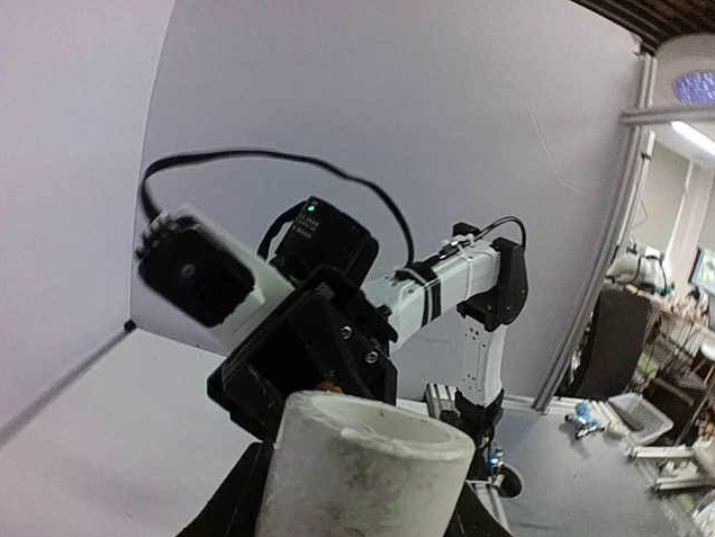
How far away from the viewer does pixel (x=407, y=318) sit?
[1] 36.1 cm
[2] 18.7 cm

1

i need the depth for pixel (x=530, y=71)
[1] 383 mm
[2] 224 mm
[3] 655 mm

3

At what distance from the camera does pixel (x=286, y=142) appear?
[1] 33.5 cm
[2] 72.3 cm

2

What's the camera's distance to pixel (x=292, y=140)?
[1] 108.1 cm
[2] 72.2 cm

2

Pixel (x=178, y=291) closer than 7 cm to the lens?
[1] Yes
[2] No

2

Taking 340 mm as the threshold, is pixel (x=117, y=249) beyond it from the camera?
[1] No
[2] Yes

2

